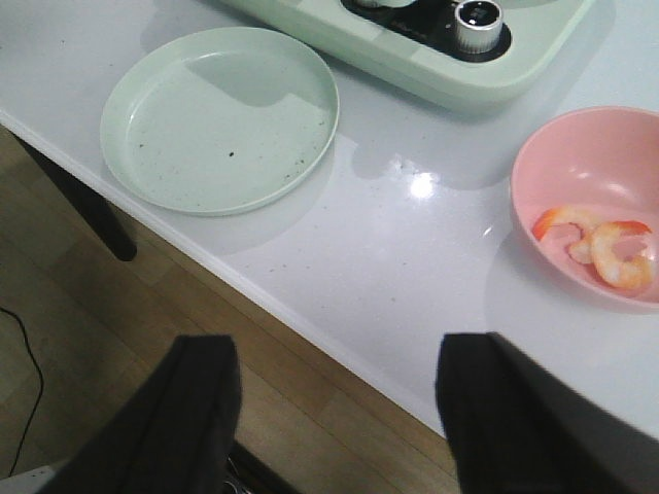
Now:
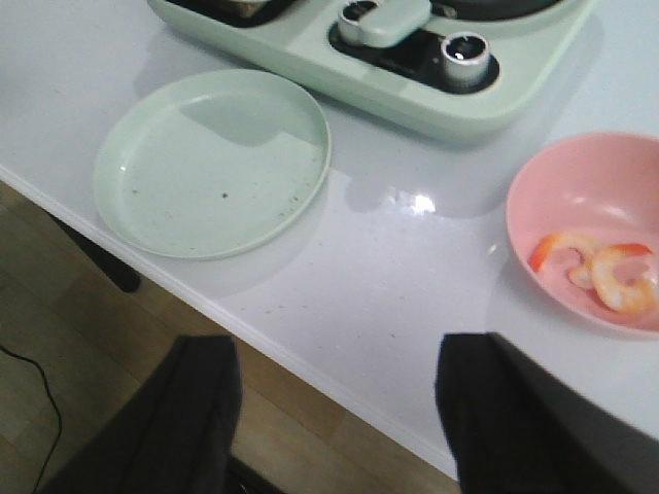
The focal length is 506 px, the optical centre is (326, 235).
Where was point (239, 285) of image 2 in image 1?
[241, 243]
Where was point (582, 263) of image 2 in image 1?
[582, 239]
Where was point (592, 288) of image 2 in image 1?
[591, 263]
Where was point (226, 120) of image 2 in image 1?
[234, 80]
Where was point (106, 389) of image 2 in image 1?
[98, 354]
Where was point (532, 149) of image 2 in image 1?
[540, 124]
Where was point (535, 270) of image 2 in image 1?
[538, 241]
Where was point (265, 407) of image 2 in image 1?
[255, 378]
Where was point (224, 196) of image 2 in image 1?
[231, 154]
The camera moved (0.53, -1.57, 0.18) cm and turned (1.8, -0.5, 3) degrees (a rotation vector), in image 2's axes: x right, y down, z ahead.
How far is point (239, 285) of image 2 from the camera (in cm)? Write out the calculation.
Match in image 1: (241, 243)
Lens distortion: small
With the camera's turn undone = (241, 243) rotated by (-1.8, 0.5, -3) degrees = (246, 263)
Parallax in y = 263 - 285 = -22 px
Pixels from centre = 263 - 235 = 28 px
Depth = (focal length · move down - pixels from centre · move ahead) / parallax = (506 · (-1.57) - 28 · 0.18) / (-22) = (-794.42 - 5.04) / (-22) = -799.46 / (-22) = 36.3 cm
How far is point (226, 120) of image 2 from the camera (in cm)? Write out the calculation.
Match in image 1: (234, 80)
Lens distortion: small
With the camera's turn undone = (234, 80) rotated by (-1.8, 0.5, -3) degrees = (232, 102)
Parallax in y = 102 - 120 = -18 px
Pixels from centre = 102 - 235 = -133 px
Depth = (focal length · move down - pixels from centre · move ahead) / parallax = (506 · (-1.57) - (-133) · 0.18) / (-18) = (-794.42 - (-23.94)) / (-18) = -770.48 / (-18) = 42.8 cm
